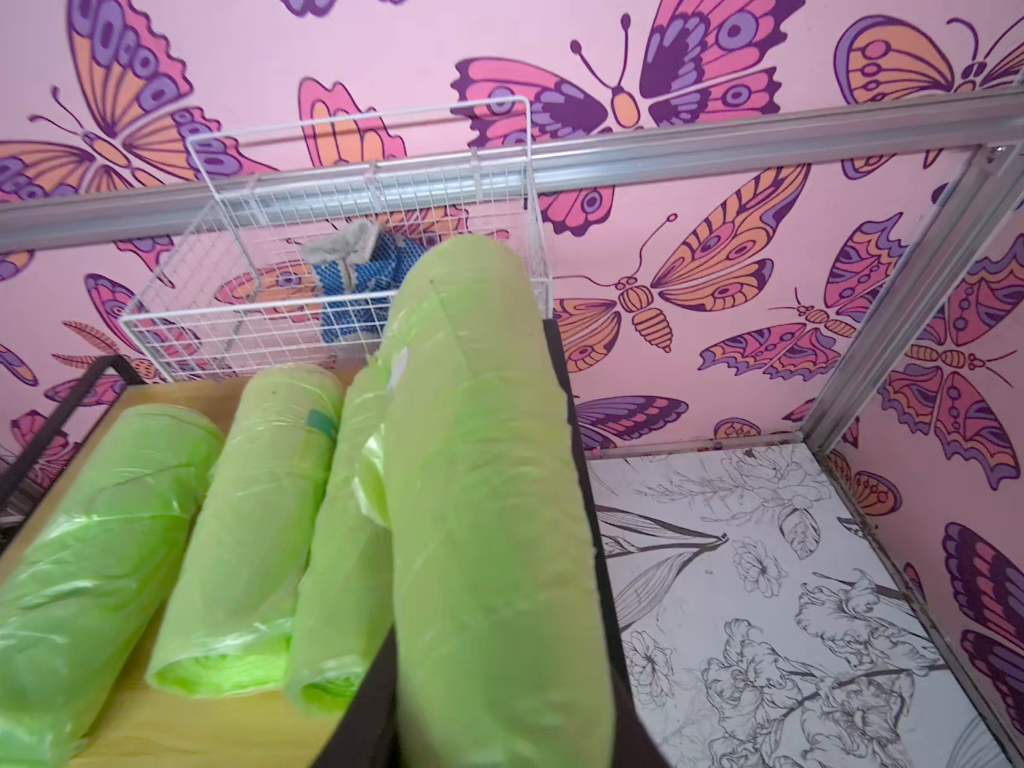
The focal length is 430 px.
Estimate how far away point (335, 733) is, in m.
0.066
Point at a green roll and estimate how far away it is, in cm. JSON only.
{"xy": [9, 708], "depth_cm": 13.2}
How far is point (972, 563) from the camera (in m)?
0.452
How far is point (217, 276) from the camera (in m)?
0.456
